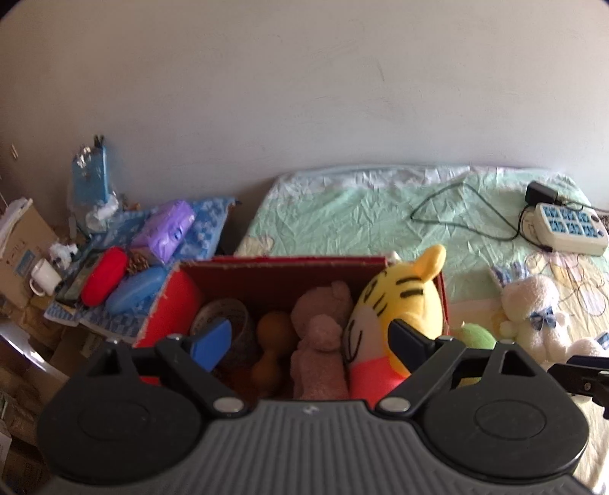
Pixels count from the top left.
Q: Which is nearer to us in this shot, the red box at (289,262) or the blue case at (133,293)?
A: the red box
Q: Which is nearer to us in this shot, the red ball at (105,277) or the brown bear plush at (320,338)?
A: the brown bear plush
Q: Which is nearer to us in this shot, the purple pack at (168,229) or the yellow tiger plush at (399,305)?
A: the yellow tiger plush
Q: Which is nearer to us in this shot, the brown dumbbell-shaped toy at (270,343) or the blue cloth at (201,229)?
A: the brown dumbbell-shaped toy
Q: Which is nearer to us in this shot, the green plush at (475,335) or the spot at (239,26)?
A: the green plush at (475,335)
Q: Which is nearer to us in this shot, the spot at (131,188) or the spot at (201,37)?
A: the spot at (201,37)
